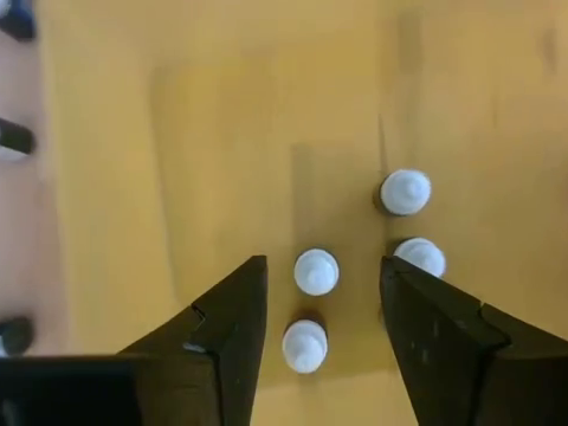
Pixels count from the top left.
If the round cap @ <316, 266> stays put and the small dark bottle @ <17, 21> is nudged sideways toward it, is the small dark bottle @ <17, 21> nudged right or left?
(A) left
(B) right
B
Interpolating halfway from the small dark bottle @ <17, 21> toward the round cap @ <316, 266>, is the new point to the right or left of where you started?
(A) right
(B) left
A
